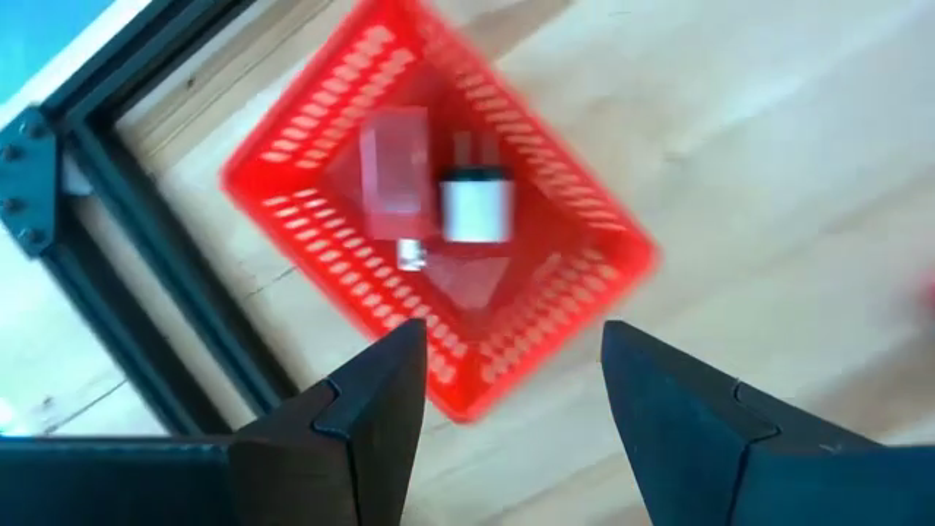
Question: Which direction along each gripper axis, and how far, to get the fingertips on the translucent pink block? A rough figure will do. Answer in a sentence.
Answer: Move the gripper 4cm to the left, 2cm up and 10cm forward.

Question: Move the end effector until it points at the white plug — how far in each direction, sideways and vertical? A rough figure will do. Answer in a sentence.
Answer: 1cm to the left and 1cm up should do it.

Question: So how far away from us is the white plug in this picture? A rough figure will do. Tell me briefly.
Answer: Roughly 21cm.

